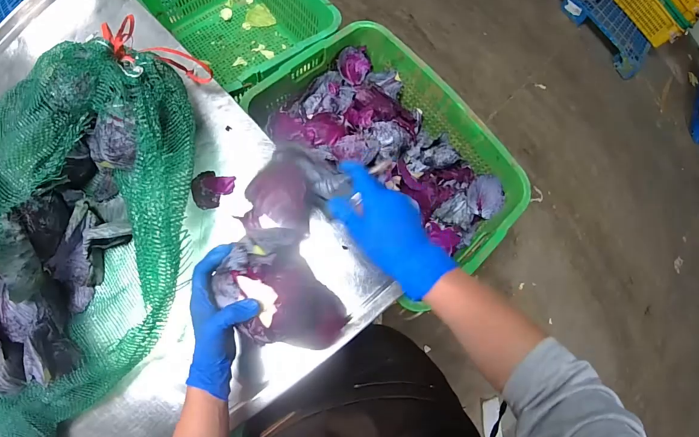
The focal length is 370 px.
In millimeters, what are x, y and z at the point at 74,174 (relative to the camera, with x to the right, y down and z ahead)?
(-442, -76, 482)

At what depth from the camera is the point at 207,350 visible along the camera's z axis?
38.5 centimetres

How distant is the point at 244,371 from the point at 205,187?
11.30 inches

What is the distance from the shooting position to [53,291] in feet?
1.433

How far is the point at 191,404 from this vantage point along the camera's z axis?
0.354 m

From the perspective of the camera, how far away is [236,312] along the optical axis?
378mm

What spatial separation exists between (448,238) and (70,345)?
2.660 ft

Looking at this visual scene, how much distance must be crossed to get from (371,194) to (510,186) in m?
0.623

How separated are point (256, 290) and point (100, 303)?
0.992 ft

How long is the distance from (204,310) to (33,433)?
0.399 metres

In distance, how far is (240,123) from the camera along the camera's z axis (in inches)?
22.34

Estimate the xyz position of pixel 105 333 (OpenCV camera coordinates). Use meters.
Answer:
(-0.361, 0.174, 0.451)

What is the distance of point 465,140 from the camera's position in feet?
3.063

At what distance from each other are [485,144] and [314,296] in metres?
0.637

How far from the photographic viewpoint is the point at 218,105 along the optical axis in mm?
573

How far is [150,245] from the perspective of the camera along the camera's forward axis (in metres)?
0.420

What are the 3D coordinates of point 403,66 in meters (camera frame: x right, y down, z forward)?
(0.151, -0.396, 0.912)

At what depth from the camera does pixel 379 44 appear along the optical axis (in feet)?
3.012
